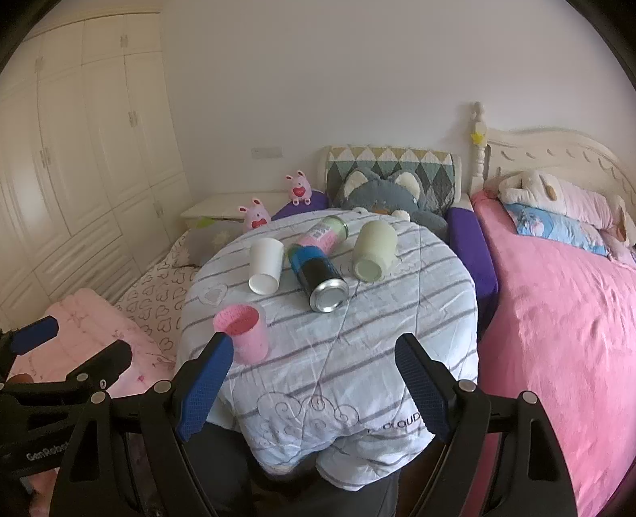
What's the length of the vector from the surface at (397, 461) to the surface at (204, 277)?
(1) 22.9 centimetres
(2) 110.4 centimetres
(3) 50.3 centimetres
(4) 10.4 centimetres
3
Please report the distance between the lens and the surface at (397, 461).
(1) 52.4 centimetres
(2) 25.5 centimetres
2
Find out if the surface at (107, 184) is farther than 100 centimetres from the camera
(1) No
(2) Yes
2
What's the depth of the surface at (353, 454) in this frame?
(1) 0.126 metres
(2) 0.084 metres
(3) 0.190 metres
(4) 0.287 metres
4
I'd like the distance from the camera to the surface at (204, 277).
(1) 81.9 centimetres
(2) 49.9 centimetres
2
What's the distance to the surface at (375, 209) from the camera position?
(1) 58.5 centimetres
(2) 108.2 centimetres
2
